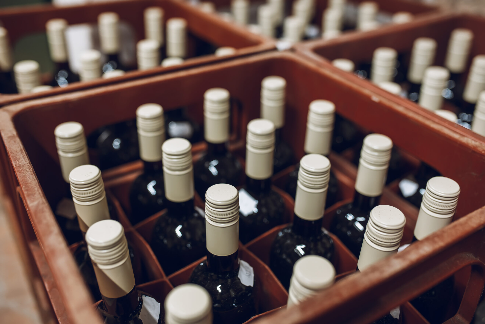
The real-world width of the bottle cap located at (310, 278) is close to 25mm.
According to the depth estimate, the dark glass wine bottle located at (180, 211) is 578mm from the camera.
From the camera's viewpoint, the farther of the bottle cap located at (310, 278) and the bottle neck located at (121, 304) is the bottle neck.
